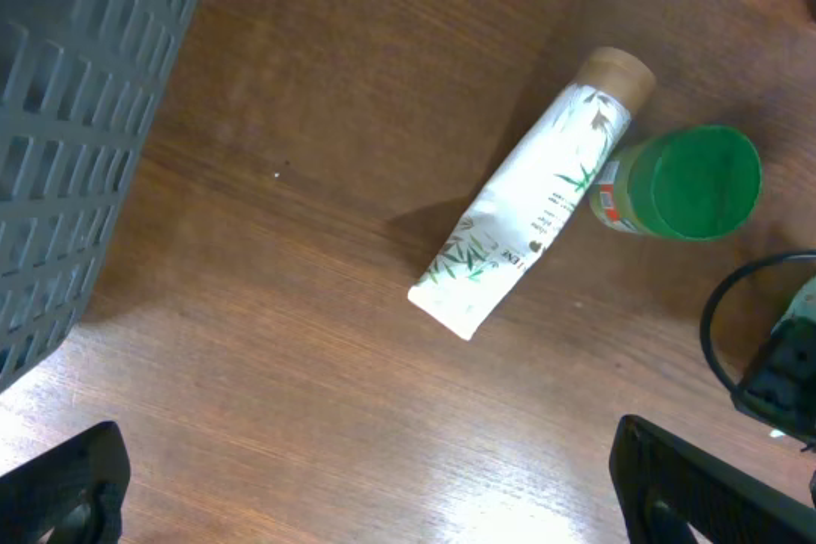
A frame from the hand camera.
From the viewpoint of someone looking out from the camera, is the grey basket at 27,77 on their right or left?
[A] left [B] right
[A]
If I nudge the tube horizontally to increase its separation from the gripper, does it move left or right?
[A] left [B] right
[B]
